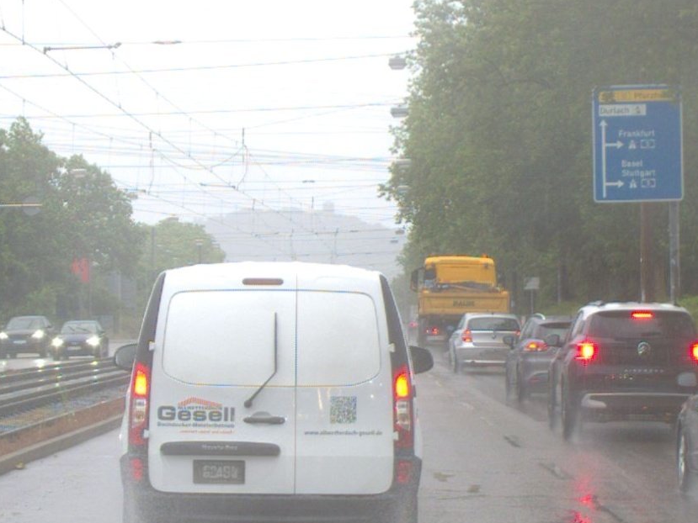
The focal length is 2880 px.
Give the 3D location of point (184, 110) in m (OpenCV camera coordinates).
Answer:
(-0.91, -0.83, 15.95)

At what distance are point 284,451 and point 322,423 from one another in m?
0.26

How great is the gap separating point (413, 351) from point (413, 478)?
2.30 ft

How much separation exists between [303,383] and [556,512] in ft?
21.9

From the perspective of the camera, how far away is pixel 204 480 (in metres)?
15.9

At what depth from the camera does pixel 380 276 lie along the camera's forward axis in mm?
16088

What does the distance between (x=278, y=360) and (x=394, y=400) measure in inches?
26.8

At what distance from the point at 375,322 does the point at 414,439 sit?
677mm

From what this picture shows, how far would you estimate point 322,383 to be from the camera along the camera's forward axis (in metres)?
15.8

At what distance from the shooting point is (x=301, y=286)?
15994 mm

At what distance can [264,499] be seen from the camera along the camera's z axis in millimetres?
15859

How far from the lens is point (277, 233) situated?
52.4 feet

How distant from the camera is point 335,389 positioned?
15915 mm

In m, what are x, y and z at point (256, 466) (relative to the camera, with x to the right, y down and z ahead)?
(-0.51, 1.12, 15.90)

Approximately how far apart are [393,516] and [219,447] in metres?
1.03

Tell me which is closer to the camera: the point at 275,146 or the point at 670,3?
the point at 275,146

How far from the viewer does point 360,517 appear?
15.8 metres

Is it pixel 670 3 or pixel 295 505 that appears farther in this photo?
pixel 670 3

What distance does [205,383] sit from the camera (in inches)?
626

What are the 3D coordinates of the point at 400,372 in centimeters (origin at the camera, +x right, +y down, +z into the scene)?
(28, 61, 1595)
